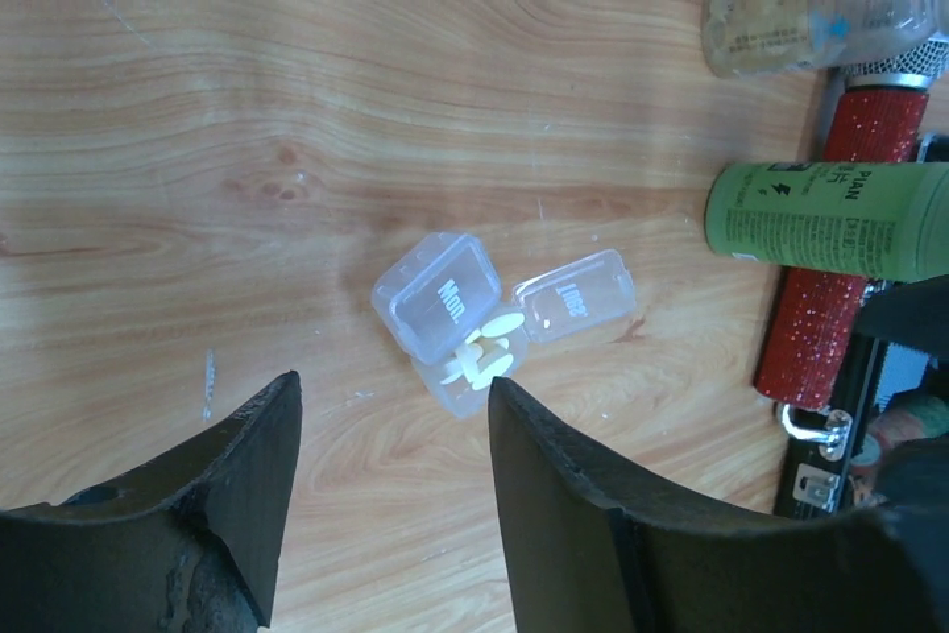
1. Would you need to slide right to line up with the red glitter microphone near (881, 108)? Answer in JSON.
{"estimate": true}
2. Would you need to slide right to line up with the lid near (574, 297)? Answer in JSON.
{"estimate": true}
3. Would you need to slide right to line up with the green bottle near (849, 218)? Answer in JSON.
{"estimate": true}
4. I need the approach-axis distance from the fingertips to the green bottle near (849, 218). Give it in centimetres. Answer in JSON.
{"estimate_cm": 10.6}
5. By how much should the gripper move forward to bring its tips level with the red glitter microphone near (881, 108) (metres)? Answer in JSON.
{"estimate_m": 0.203}
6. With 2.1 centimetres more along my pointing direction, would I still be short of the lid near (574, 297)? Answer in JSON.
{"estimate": true}
